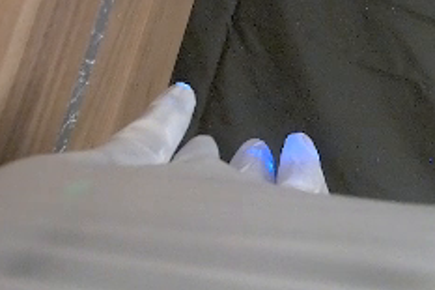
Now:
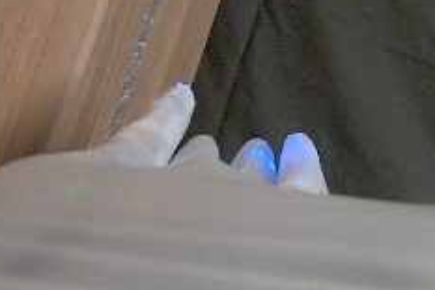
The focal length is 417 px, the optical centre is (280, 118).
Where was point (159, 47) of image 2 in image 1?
[114, 67]
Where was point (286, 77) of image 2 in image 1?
[259, 99]
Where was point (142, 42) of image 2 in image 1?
[90, 58]
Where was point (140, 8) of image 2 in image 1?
[84, 20]
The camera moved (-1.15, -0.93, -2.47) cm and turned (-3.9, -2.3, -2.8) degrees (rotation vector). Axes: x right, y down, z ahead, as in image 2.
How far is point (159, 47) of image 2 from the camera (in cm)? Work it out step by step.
Same point in image 1: (114, 67)
Lens distortion: small, but non-square pixels can throw off triangulation
Estimated depth ≈ 33.9 cm
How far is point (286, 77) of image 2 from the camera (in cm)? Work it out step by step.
Same point in image 1: (259, 99)
Lens distortion: small
Without the rotation = (259, 99) rotated by (3.9, 2.3, 2.8) degrees = (277, 70)
Disparity in x = 277 − 286 = -9 px, too small to triangulate
Estimated depth ≈ 56.5 cm
